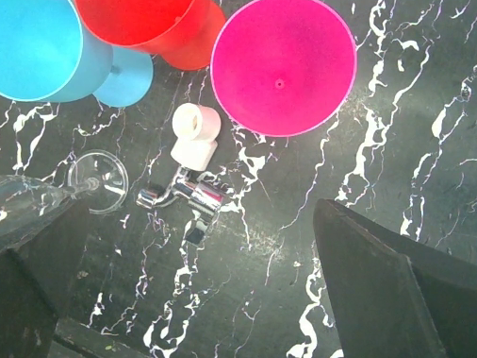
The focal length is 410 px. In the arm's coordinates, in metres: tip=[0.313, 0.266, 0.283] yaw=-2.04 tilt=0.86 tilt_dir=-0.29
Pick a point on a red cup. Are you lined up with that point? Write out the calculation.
Red cup: at (147, 8)
Where the gripper would land if lowered vertically: (254, 166)
Error right in the picture ≈ -0.076 m
Error up in the picture ≈ 0.127 m
Picture right, in the arm's axes = (cos(yaw), sin(yaw)) = (cos(-2.04), sin(-2.04)) = (-0.452, -0.892)
Picture up, in the arm's axes = (-sin(yaw), cos(yaw)) = (0.892, -0.452)
Move = error right * picture right + error up * picture up = -0.076 * (-0.452, -0.892) + 0.127 * (0.892, -0.452) = (0.148, 0.010) m
Goal = tip + move = (0.313, 0.266) + (0.148, 0.010) = (0.461, 0.276) m
Length of the move = sqrt(0.148^2 + 0.010^2) = 0.148 m
Lined up (within 0.02 m)? 0.148 >= 0.02, so no
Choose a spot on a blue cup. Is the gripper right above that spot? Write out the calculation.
Blue cup: at (41, 60)
Where the gripper would land if lowered vertically: (254, 166)
Error right in the picture ≈ -0.161 m
Error up in the picture ≈ 0.089 m
Picture right, in the arm's axes = (cos(yaw), sin(yaw)) = (cos(-2.04), sin(-2.04)) = (-0.452, -0.892)
Picture up, in the arm's axes = (-sin(yaw), cos(yaw)) = (0.892, -0.452)
Move = error right * picture right + error up * picture up = -0.161 * (-0.452, -0.892) + 0.089 * (0.892, -0.452) = (0.152, 0.103) m
Goal = tip + move = (0.313, 0.266) + (0.152, 0.103) = (0.465, 0.369) m
Length of the move = sqrt(0.152^2 + 0.103^2) = 0.184 m
Lined up (within 0.02 m)? 0.184 >= 0.02, so no
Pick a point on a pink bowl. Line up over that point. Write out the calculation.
Pink bowl: at (283, 64)
Where the gripper would land if lowered vertically: (254, 166)
Error right in the picture ≈ 0.029 m
Error up in the picture ≈ 0.085 m
Picture right, in the arm's axes = (cos(yaw), sin(yaw)) = (cos(-2.04), sin(-2.04)) = (-0.452, -0.892)
Picture up, in the arm's axes = (-sin(yaw), cos(yaw)) = (0.892, -0.452)
Move = error right * picture right + error up * picture up = 0.029 * (-0.452, -0.892) + 0.085 * (0.892, -0.452) = (0.063, -0.064) m
Goal = tip + move = (0.313, 0.266) + (0.063, -0.064) = (0.376, 0.202) m
Length of the move = sqrt(0.063^2 + (-0.064)^2) = 0.090 m
Lined up to begin with (within 0.02 m)? 0.090 >= 0.02, so no
